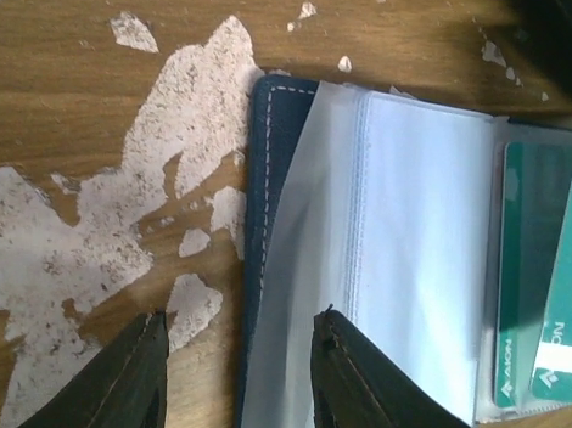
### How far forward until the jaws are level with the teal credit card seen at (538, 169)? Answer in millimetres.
The teal credit card seen at (538, 169): 68 mm.

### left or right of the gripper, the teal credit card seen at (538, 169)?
It's right for the teal credit card seen at (538, 169).

